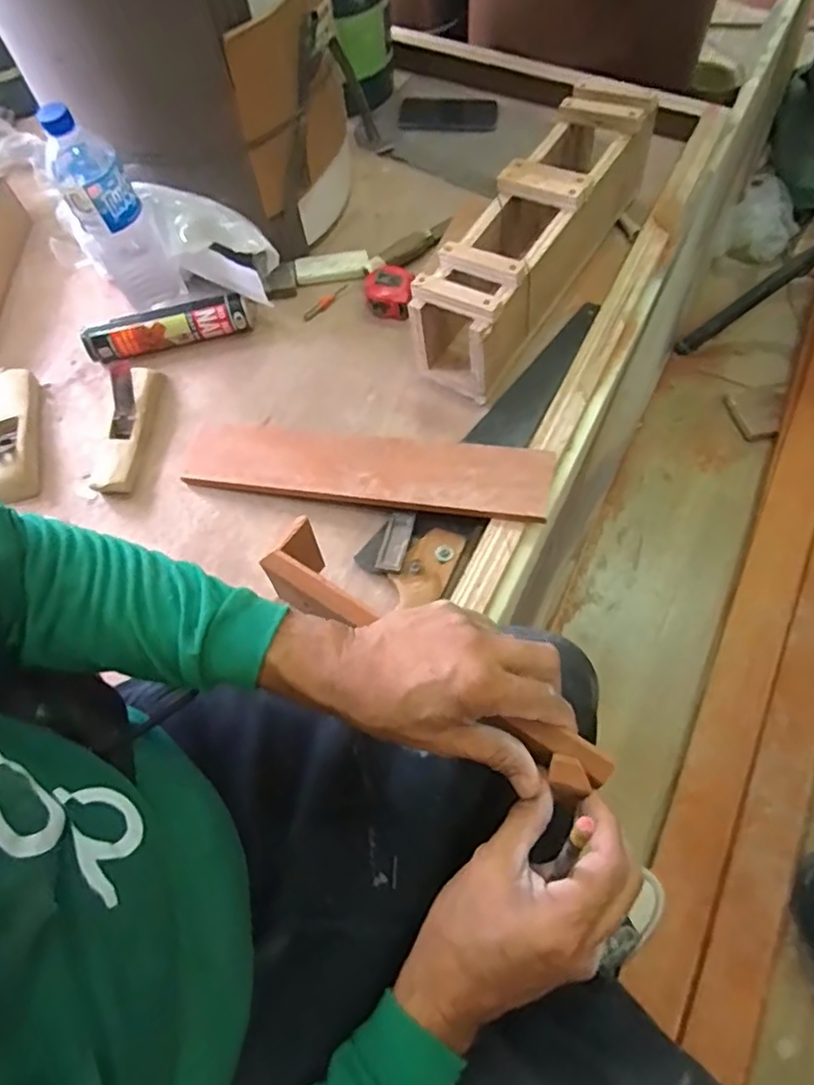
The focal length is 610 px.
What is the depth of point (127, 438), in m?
0.71
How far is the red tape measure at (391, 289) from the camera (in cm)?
82.0
